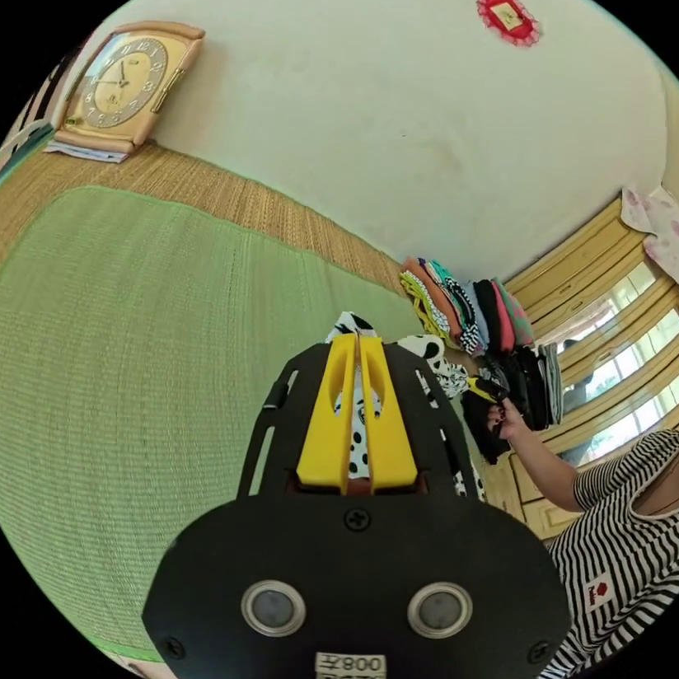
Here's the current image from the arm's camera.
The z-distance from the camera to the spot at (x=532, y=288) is 122 cm.
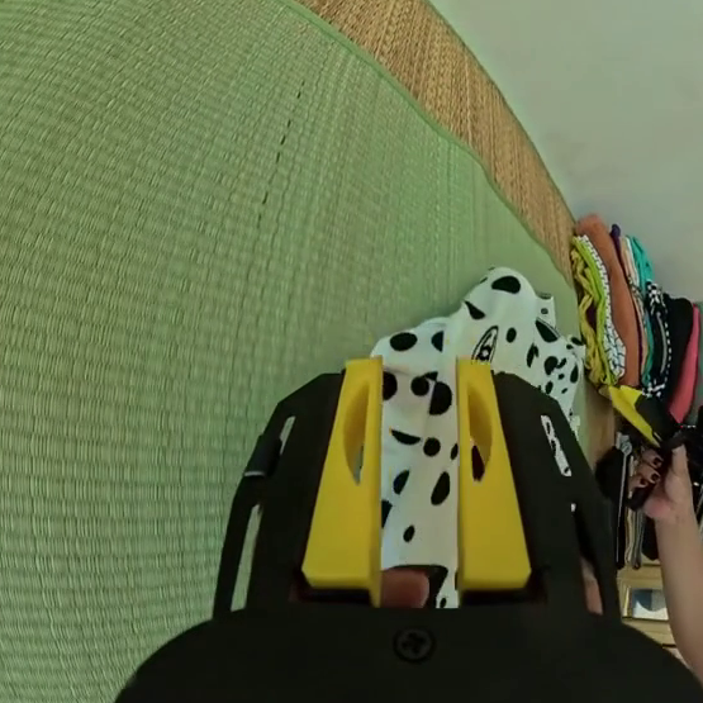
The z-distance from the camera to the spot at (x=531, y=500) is 7 cm.
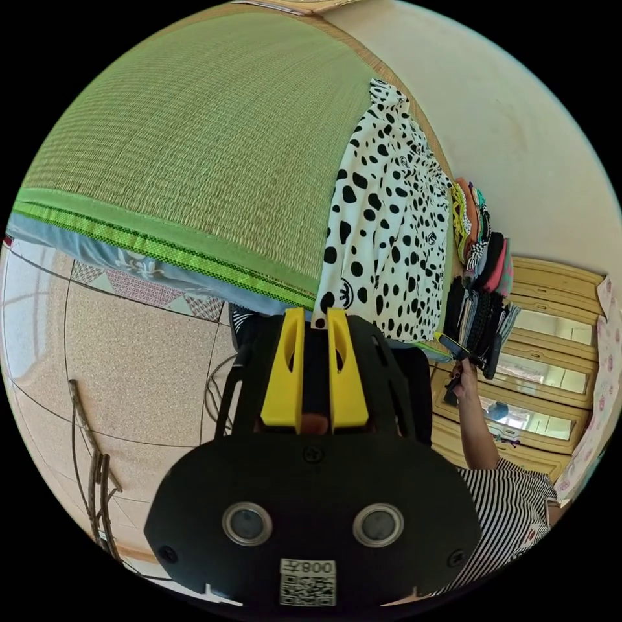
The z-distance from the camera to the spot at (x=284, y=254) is 17 cm.
